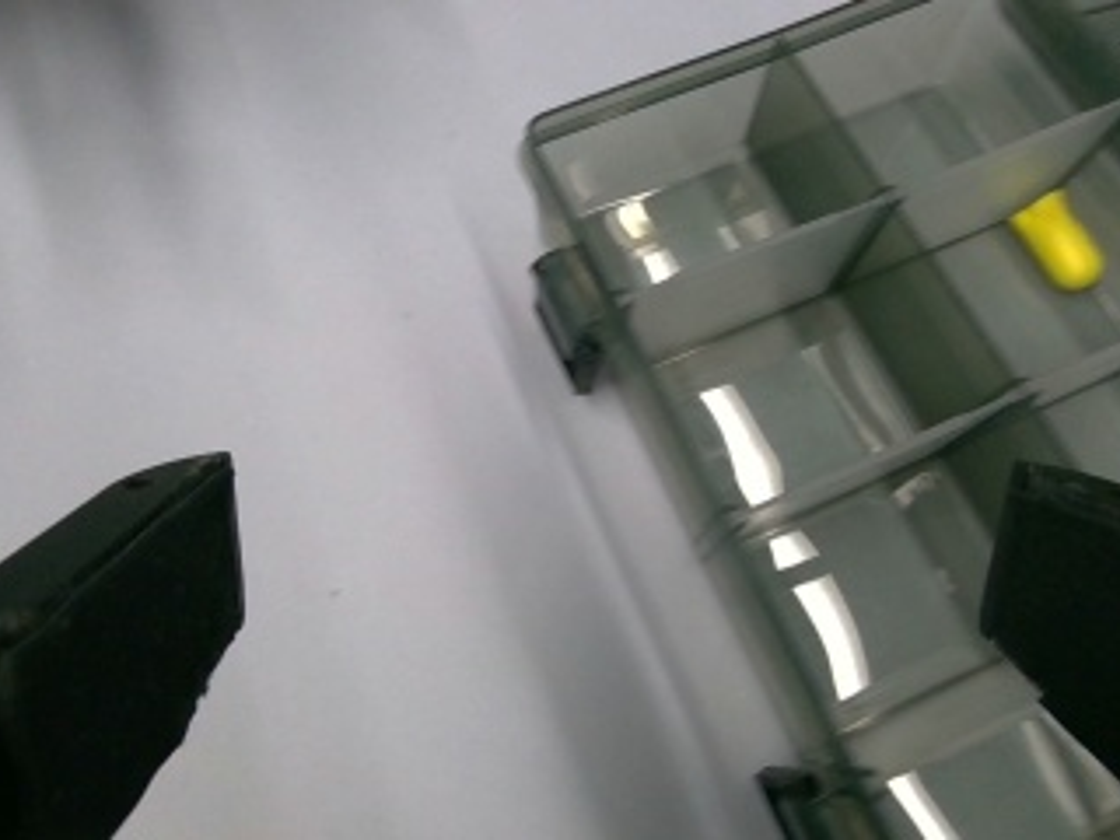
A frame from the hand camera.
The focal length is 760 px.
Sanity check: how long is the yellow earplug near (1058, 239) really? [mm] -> 24
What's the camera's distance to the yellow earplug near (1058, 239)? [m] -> 0.189
